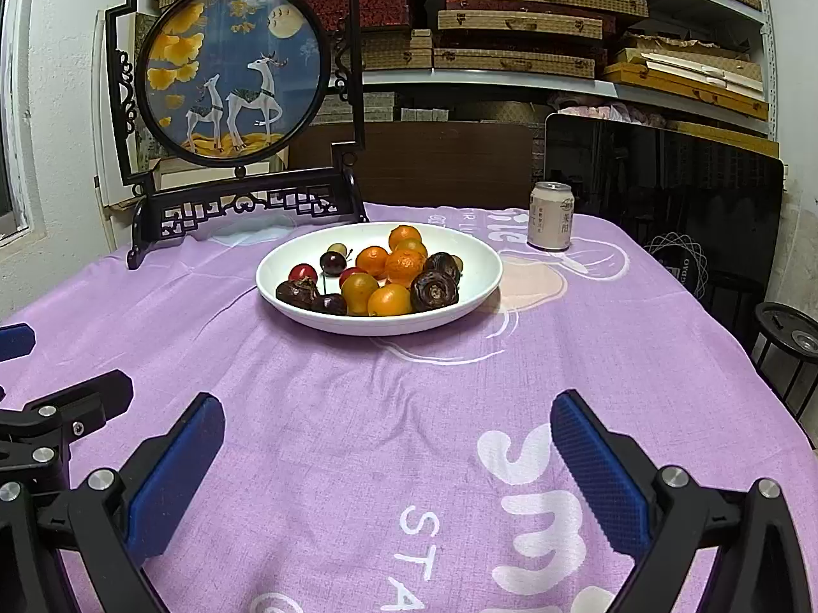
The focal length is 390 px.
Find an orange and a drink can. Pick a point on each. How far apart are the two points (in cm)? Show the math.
Orange: pixel (389, 300), depth ≈ 32.7 cm
Drink can: pixel (552, 201), depth ≈ 49.5 cm
Difference across the image ≈ 25.5 cm
Depth difference = 49.5 - 32.7 = 16.8 cm
Straight-line distance = sqrt(difference across the image^2 + depth difference^2) = sqrt(25.5^2 + 16.8^2) = 30.5 cm
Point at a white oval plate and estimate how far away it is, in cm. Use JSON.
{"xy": [364, 325], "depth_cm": 30.3}
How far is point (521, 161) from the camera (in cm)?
114.9
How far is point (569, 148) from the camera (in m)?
1.03
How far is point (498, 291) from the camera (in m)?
0.41
